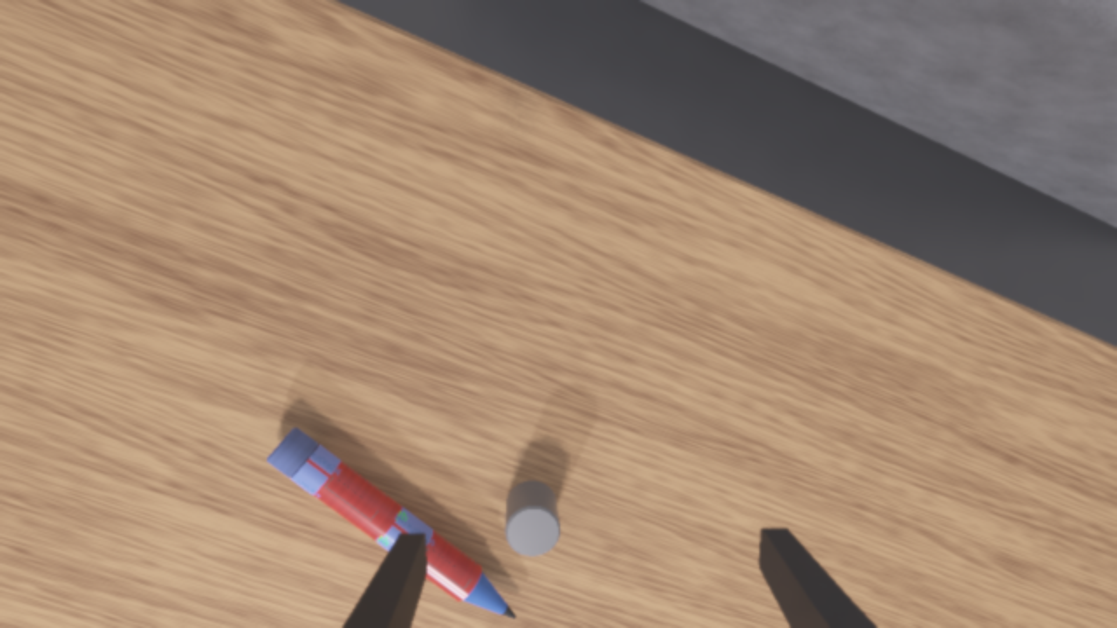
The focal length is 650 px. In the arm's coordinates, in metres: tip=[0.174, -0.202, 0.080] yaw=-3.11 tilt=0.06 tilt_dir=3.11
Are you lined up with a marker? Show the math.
Marker: at (383, 517)
Spot straight below the gripper: (556, 388)
Error right in the picture ≈ -0.076 m
Error up in the picture ≈ -0.050 m
Picture right, in the arm's axes = (cos(yaw), sin(yaw)) = (cos(-3.11), sin(-3.11)) = (-1.000, -0.032)
Picture up, in the arm's axes = (-sin(yaw), cos(yaw)) = (0.032, -1.000)
Move = error right * picture right + error up * picture up = -0.076 * (-1.000, -0.032) + (-0.050) * (0.032, -1.000) = (0.074, 0.052) m
Target = tip + move = (0.174, -0.202) + (0.074, 0.052) = (0.248, -0.150) m
Length of the move = sqrt(0.074^2 + 0.052^2) = 0.090 m
Lined up (within 0.02 m)? 0.090 >= 0.02, so no
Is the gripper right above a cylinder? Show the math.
Cylinder: at (531, 518)
Spot straight below the gripper: (556, 388)
Error right in the picture ≈ -0.013 m
Error up in the picture ≈ -0.049 m
Picture right, in the arm's axes = (cos(yaw), sin(yaw)) = (cos(-3.11), sin(-3.11)) = (-1.000, -0.032)
Picture up, in the arm's axes = (-sin(yaw), cos(yaw)) = (0.032, -1.000)
Move = error right * picture right + error up * picture up = -0.013 * (-1.000, -0.032) + (-0.049) * (0.032, -1.000) = (0.011, 0.049) m
Target = tip + move = (0.174, -0.202) + (0.011, 0.049) = (0.185, -0.153) m
Length of the move = sqrt(0.011^2 + 0.049^2) = 0.050 m
Lined up (within 0.02 m)? 0.050 >= 0.02, so no
